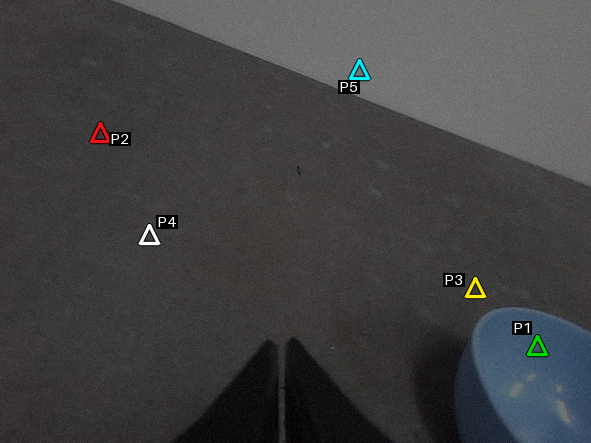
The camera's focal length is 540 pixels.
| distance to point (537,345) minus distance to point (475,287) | -10.9 cm |
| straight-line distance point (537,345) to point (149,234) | 23.8 cm |
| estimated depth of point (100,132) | 40.0 cm |
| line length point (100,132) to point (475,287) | 31.2 cm |
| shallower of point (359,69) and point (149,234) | point (149,234) |
